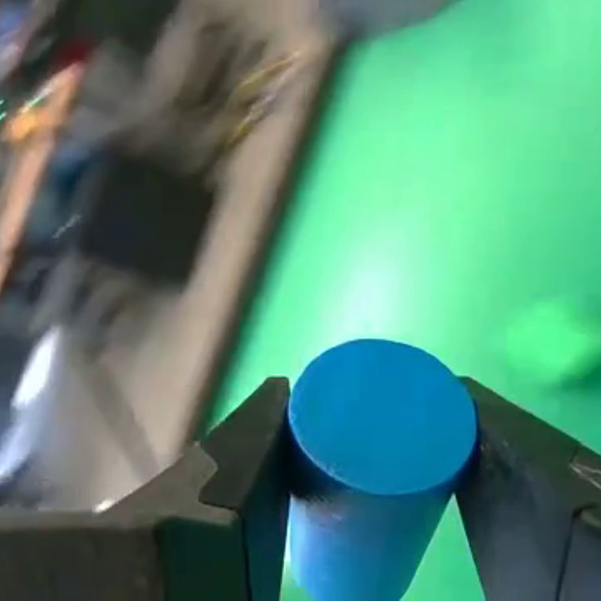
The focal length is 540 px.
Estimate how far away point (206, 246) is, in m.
2.75
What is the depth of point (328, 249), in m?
0.44
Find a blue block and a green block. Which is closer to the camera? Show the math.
Blue block: pixel (383, 419), depth ≈ 8.4 cm
Green block: pixel (561, 343), depth ≈ 23.9 cm
Compare the depths: 8.4 < 23.9
Closer: blue block
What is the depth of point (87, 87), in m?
2.97
